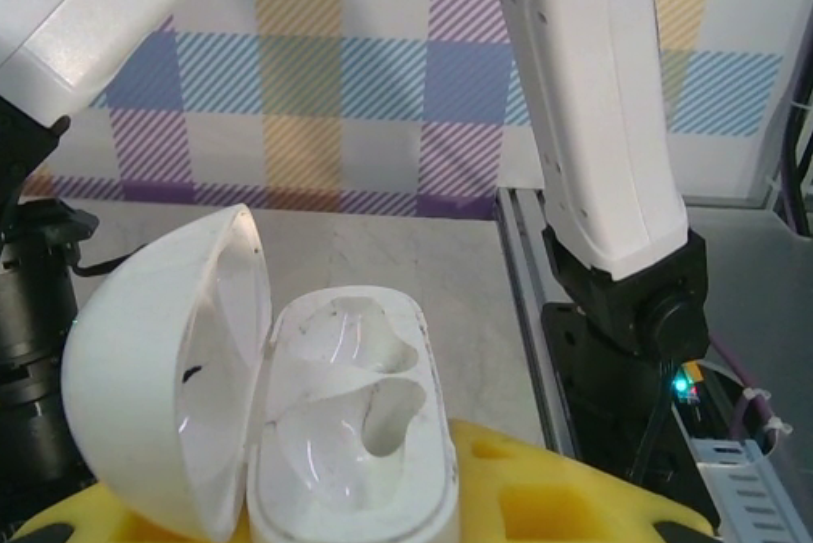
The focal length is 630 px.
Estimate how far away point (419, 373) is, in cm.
7.2
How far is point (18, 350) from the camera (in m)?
0.247
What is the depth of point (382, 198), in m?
0.737
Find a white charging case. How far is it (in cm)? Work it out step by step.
Position in the image: (198, 410)
Endpoints: (87, 304), (455, 507)
Apparent size = sqrt((455 - 87)^2 + (507 - 304)^2) = 420 px
True size ≈ 3.9 cm
Depth = focal length * true size / apparent size = 630 * 3.9 / 420 = 5.8 cm
